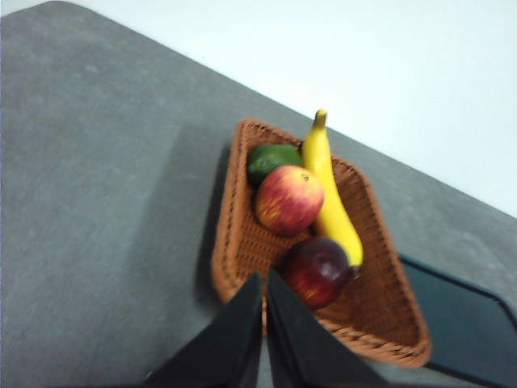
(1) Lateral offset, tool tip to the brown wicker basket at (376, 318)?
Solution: 10.3 cm right
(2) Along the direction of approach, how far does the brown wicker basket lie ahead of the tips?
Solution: 17.6 cm
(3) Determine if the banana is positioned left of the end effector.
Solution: no
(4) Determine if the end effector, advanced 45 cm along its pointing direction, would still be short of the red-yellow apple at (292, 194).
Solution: no
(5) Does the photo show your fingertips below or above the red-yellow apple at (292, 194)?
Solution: below
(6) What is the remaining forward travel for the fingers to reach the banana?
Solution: 26.2 cm
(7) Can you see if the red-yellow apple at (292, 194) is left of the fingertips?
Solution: no
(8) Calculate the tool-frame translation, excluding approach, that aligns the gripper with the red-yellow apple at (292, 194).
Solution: 2.6 cm right, 5.6 cm down
